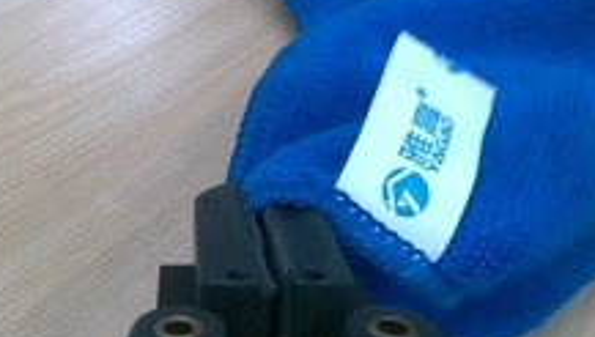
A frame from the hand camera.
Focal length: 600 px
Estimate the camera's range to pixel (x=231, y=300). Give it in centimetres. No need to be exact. Looks like 8 centimetres.
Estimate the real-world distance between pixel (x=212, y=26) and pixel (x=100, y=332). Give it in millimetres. It comes to 129 millimetres.
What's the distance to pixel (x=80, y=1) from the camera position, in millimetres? Its depth is about 239 millimetres.
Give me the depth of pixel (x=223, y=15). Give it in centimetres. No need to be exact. Estimated at 24 centimetres.
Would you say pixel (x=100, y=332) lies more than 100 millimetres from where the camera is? Yes
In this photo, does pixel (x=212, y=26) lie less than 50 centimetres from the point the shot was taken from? Yes
